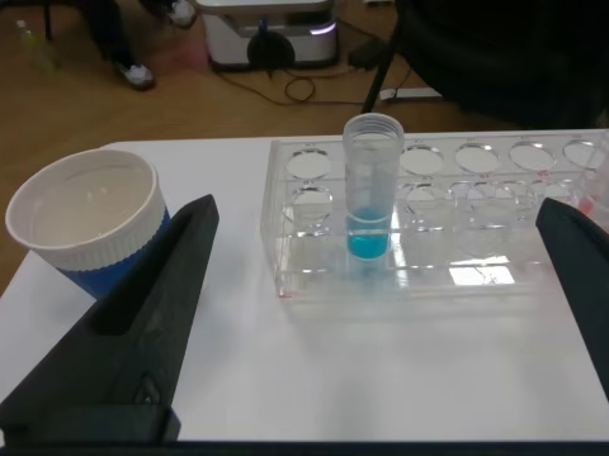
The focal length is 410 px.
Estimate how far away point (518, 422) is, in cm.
22.7
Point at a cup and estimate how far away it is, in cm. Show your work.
Location: (86, 210)
Edge pixels: (47, 261), (135, 154)
Span in pixels = √((135 - 47)² + (261 - 154)²) = 139 px
Real span ≈ 7.5 cm
Distance = focal length × real span / span in pixels = 410 × 7.5 / 139 = 22.1 cm
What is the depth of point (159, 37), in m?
2.063
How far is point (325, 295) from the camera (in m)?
0.279
